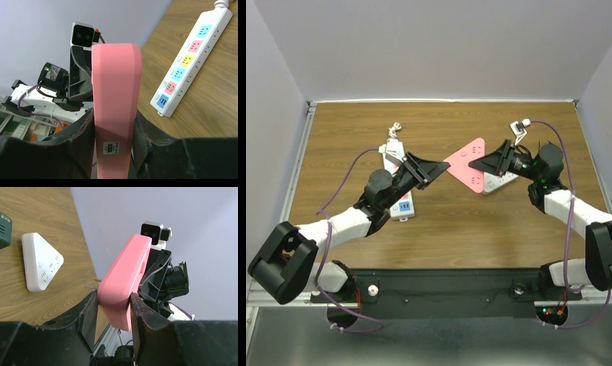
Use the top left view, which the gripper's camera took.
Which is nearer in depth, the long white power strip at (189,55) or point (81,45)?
point (81,45)

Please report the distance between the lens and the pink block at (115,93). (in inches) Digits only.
3.8

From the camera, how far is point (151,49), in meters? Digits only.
0.636

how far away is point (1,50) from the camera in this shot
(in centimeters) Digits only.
66.6

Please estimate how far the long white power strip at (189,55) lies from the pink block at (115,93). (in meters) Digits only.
0.351

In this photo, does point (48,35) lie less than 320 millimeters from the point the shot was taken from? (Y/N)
N

